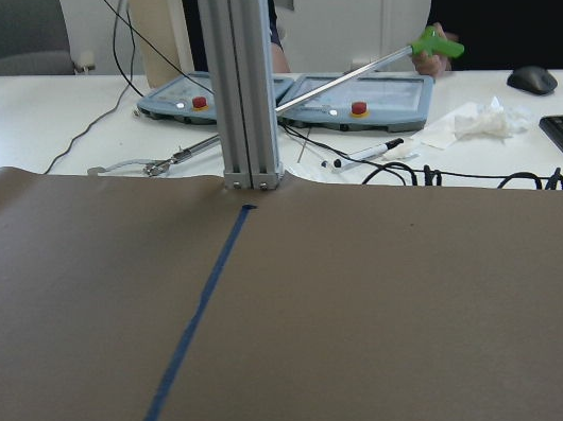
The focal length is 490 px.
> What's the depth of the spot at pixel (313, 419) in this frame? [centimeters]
34.1 centimeters.
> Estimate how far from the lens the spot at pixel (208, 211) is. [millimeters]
571 millimeters.
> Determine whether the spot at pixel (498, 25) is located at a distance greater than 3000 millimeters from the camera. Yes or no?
No.
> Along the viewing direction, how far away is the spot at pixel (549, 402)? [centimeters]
33.4 centimeters.
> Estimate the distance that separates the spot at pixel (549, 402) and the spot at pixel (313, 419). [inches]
6.5 inches.
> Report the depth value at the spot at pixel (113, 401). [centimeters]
36.8 centimeters.
